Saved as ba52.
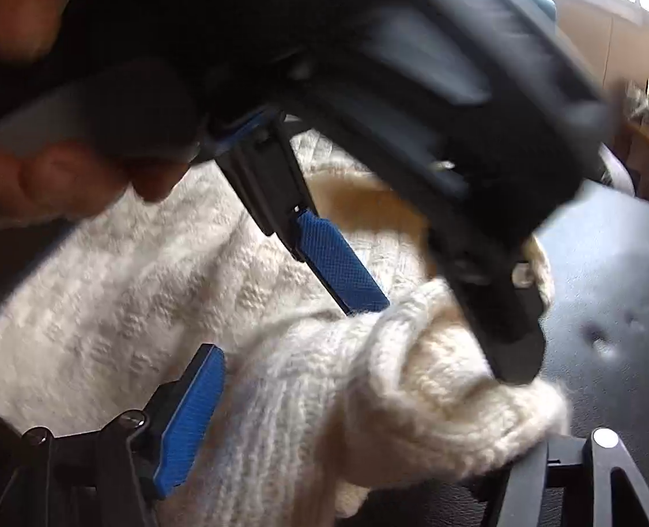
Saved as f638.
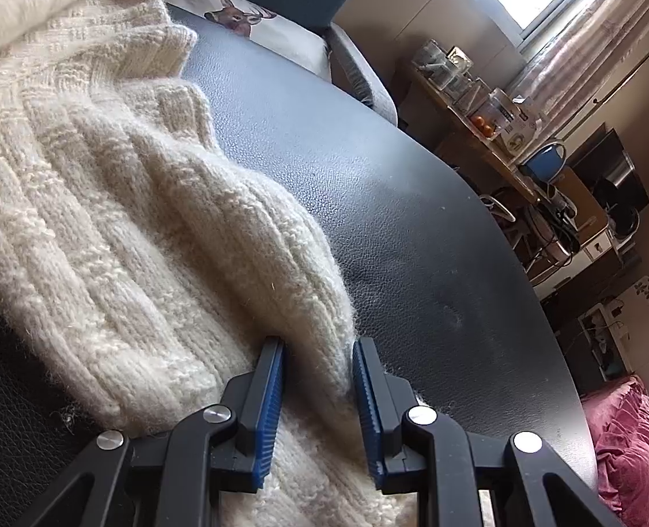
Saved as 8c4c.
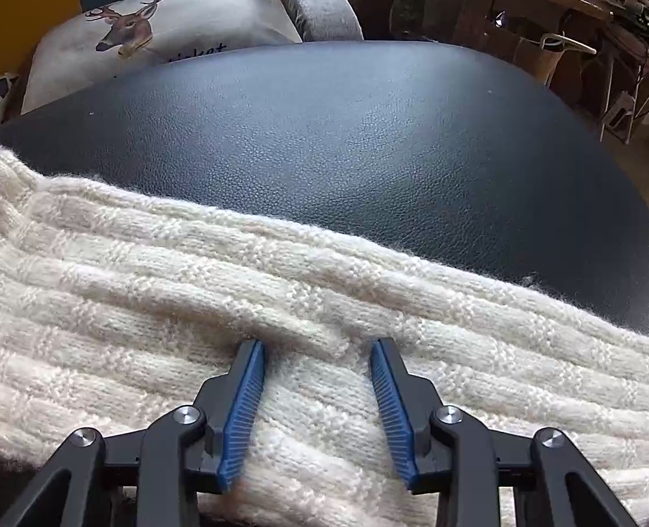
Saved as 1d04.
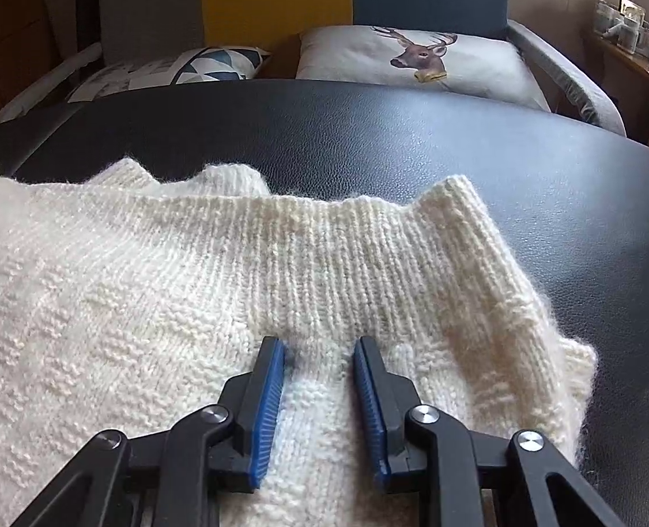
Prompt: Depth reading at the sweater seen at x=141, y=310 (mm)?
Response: 117

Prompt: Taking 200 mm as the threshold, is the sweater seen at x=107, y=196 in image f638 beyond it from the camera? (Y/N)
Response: N

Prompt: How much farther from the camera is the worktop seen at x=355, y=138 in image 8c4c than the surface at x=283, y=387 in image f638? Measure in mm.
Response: 82

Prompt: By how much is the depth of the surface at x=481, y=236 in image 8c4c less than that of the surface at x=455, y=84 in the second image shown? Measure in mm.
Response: 893

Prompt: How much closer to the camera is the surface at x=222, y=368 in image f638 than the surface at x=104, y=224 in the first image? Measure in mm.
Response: 166

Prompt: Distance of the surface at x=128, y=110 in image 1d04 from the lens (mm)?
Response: 319

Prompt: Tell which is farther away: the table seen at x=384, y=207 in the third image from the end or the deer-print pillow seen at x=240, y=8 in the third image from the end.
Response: deer-print pillow

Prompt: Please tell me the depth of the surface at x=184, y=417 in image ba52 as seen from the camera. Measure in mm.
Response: 89

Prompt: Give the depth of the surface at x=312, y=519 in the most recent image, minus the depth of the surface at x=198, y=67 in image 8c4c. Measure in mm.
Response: -158

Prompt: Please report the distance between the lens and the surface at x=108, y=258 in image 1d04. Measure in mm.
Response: 135

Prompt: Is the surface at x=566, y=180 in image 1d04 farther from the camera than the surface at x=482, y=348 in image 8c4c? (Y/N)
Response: Y

